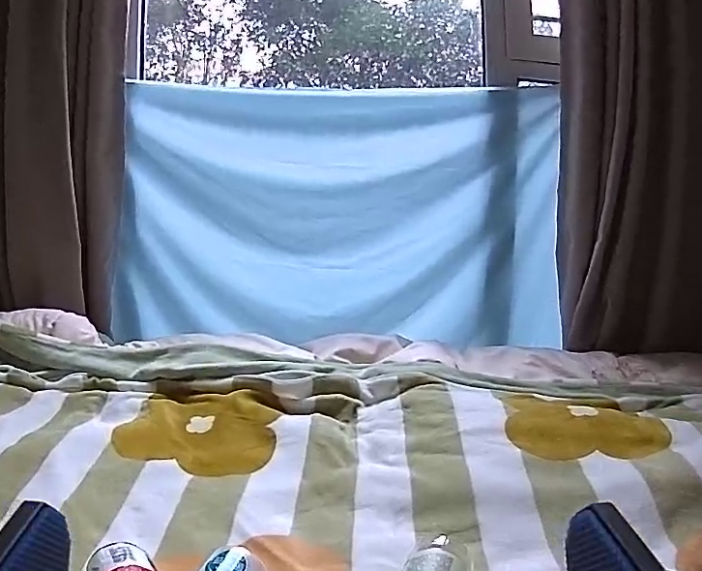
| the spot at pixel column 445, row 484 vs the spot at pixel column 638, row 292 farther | The spot at pixel column 638, row 292. |
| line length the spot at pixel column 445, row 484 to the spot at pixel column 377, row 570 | 16.7cm. |
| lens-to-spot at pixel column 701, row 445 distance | 67.4cm. |
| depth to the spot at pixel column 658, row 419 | 77.5cm. |
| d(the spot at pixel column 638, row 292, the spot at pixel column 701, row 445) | 54.6cm. |
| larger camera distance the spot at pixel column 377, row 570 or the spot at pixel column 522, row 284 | The spot at pixel column 522, row 284. |
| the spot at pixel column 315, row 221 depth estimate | 138.1cm. |
